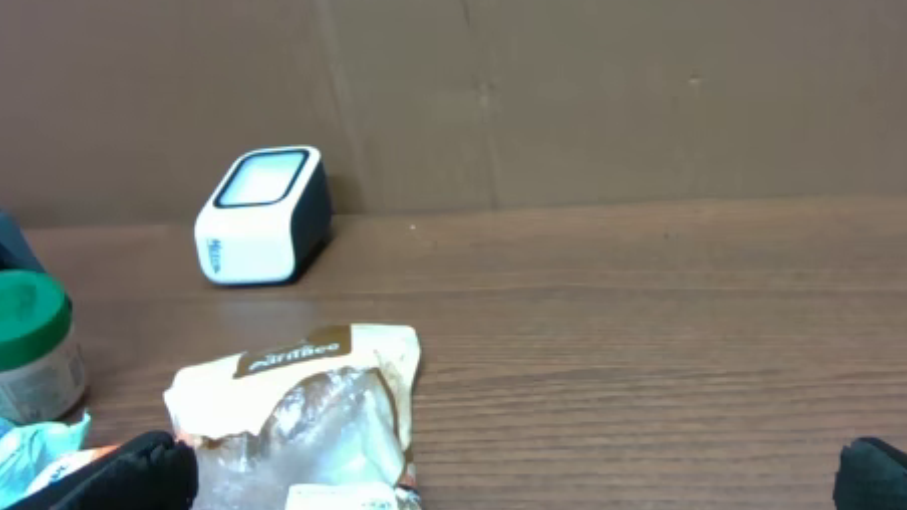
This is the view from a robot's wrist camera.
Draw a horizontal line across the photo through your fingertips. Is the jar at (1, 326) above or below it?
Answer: above
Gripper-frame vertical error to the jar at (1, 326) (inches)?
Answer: down 5.7 inches
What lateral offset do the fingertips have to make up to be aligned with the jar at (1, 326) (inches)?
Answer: left 12.7 inches
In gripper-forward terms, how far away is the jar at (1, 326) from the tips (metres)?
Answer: ~0.257 metres
